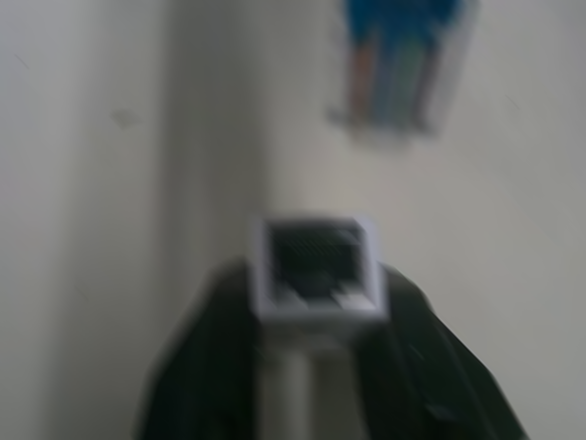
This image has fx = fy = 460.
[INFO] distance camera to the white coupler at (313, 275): 3.0 inches
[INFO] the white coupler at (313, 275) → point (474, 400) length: 1.2 inches
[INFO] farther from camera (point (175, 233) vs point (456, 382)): point (175, 233)
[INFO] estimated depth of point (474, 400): 2.4 inches
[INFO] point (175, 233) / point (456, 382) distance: 2.8 inches
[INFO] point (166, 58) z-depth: 5.1 inches
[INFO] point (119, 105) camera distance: 4.8 inches
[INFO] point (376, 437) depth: 3.0 inches
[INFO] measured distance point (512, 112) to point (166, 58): 3.8 inches
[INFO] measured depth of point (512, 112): 5.0 inches
